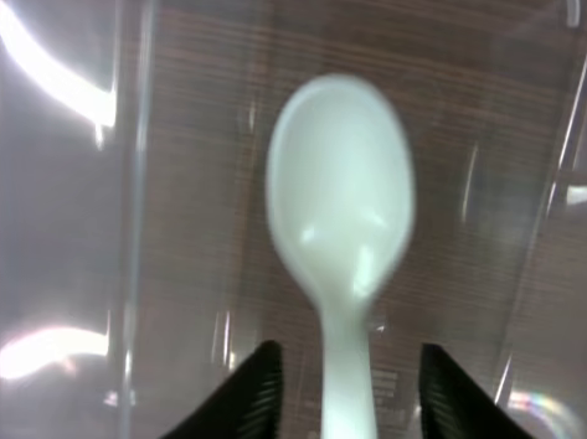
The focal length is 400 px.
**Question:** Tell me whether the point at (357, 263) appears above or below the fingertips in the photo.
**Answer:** In the photo, the point at (357, 263) is above the fingertips.

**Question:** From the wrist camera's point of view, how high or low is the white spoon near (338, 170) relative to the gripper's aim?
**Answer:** Roughly 1.1 inches up.

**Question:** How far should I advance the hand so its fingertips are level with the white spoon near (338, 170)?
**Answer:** It's 2.2 inches.

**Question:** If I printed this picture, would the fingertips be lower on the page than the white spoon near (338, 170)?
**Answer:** Yes.

